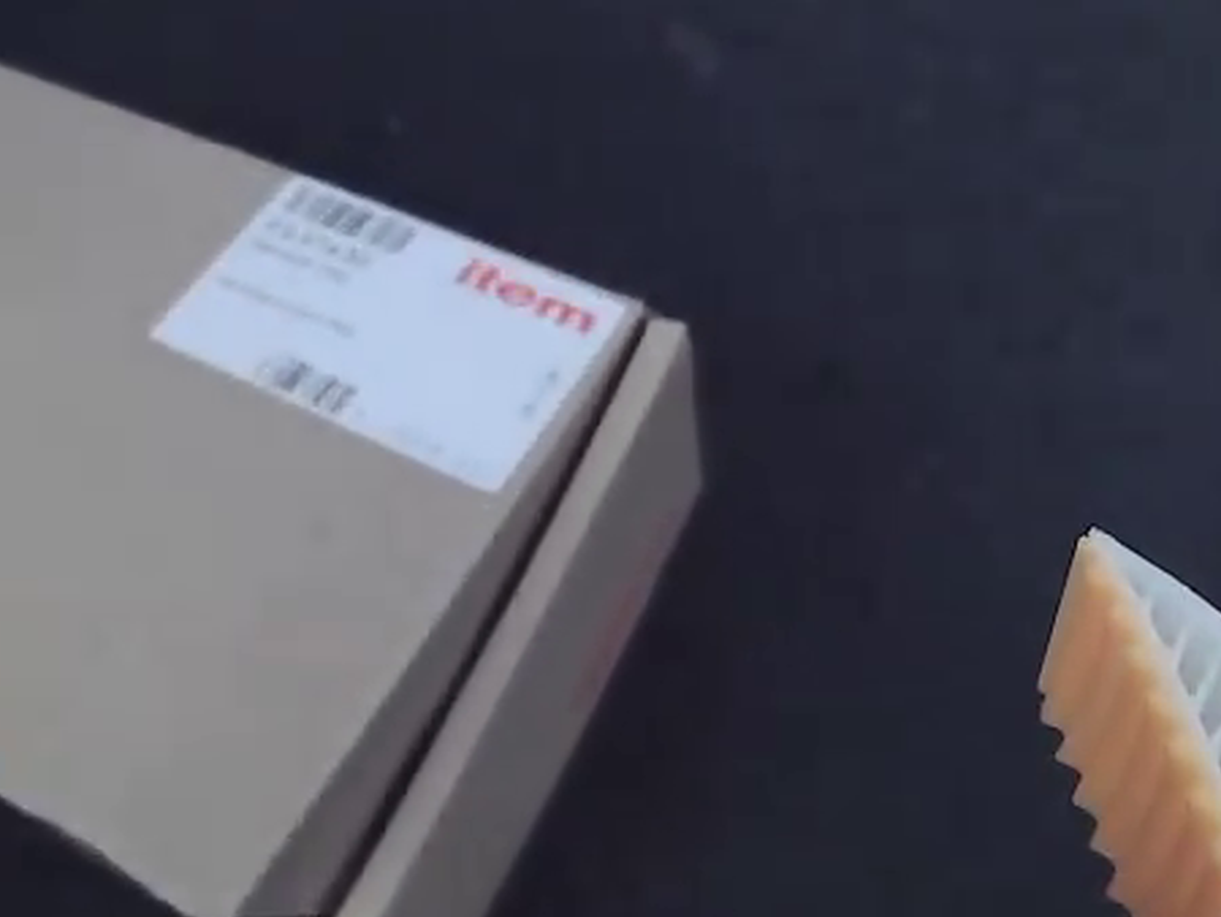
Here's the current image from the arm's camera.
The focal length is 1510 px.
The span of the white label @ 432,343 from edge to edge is 4.0 centimeters.
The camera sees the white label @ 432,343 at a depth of 25.8 centimeters.
